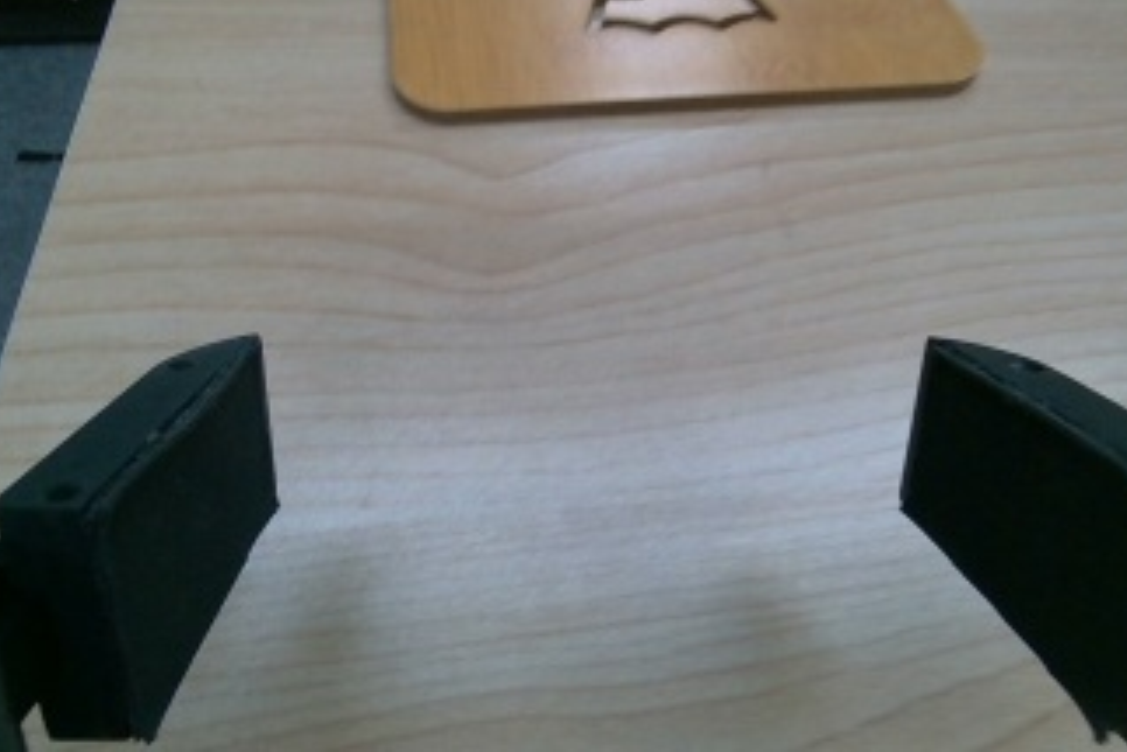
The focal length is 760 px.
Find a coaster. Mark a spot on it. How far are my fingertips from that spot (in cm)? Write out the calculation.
Where the fingertips would meet: pixel (586, 383), depth ~ 11.4 cm
Coaster: pixel (561, 8), depth ~ 18.5 cm
Ahead = object depth - fingertip depth = 18.5 - 11.4 = 7.1 cm
Right of the fingertips ~ 0.0 cm
Down from the fingertips ~ -8.7 cm
Straight-line distance = sqrt(ahead**2 + right**2 + down**2) = sqrt(7.1**2 + 0.0**2 + (-8.7)**2) = 11.2 cm
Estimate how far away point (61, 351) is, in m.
0.137
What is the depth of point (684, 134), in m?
0.168
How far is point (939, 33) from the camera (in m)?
0.184
